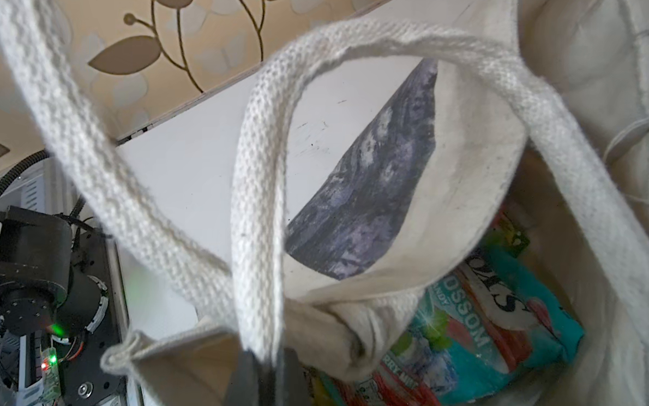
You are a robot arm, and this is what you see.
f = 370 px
Say the depth of pixel column 81, row 45.
a. 18.8 inches
b. 10.6 inches
c. 6.0 inches
d. 33.4 inches
Answer:
a
Say the depth of pixel column 321, row 357.
a. 3.3 inches
b. 4.8 inches
Answer:
b
Say the depth of pixel column 55, row 241.
a. 60.8 inches
b. 12.5 inches
c. 35.8 inches
d. 21.1 inches
Answer:
b
Say the depth of pixel column 532, row 111.
a. 10.9 inches
b. 5.6 inches
Answer:
b
Say the depth of pixel column 491, row 358.
a. 6.9 inches
b. 10.2 inches
c. 15.1 inches
Answer:
b
Say the depth of pixel column 434, row 362.
a. 5.1 inches
b. 10.5 inches
c. 21.5 inches
Answer:
b
